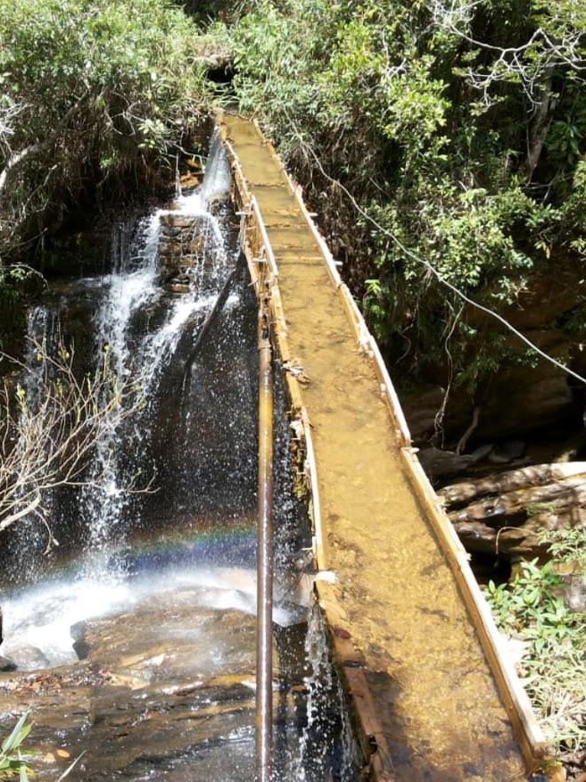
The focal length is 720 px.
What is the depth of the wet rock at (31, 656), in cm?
687.9
